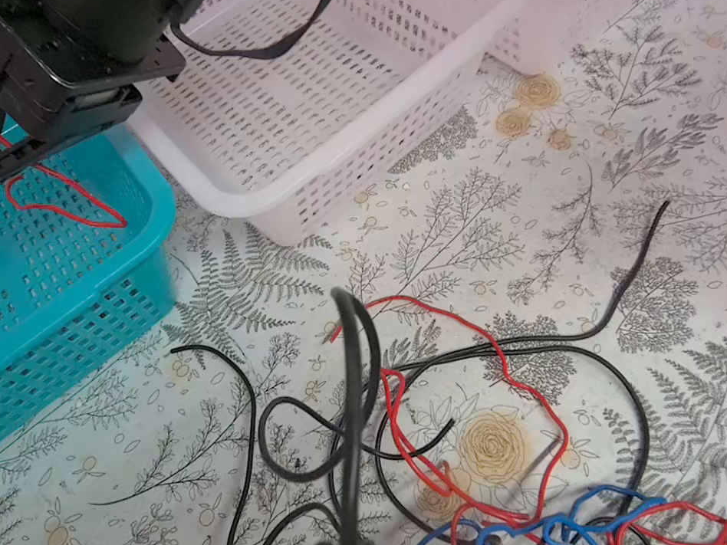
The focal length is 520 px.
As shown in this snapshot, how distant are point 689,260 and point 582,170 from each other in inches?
3.76

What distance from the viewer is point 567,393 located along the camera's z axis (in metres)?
0.32

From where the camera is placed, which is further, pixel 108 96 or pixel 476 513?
pixel 476 513

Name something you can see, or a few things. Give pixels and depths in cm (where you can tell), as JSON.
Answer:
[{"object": "basket", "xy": [62, 192], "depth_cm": 44.5}, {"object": "black cable", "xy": [353, 398]}]

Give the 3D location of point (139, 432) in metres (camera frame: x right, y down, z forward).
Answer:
(-0.149, 0.099, 0.336)

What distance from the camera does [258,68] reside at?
489 mm

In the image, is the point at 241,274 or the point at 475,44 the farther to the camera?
the point at 241,274

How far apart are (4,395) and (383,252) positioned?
25.8 cm

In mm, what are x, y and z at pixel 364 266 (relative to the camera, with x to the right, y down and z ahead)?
(0, -4, 380)

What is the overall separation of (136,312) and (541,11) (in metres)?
0.34

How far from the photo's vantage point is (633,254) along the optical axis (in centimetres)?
36.1

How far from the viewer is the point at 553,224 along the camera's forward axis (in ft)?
1.25

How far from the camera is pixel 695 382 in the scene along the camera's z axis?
316mm

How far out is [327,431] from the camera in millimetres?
324

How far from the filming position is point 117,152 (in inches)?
12.37

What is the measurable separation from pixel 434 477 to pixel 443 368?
6.3cm

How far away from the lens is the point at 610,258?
0.36 m
